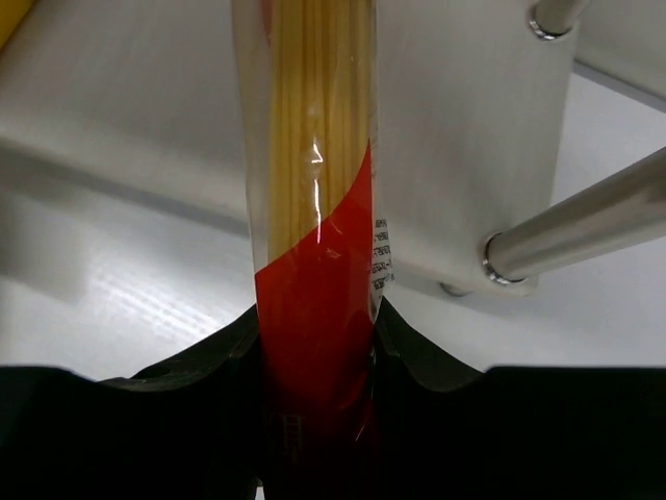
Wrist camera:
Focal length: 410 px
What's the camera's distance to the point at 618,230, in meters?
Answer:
approx. 0.132 meters
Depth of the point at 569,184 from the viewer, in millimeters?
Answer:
approx. 307 millimeters
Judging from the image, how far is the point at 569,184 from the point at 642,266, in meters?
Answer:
approx. 0.079 meters
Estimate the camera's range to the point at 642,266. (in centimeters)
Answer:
approx. 29.8 centimeters
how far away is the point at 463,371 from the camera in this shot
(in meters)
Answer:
approx. 0.077 meters
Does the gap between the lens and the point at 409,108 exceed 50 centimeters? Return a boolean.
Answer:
false
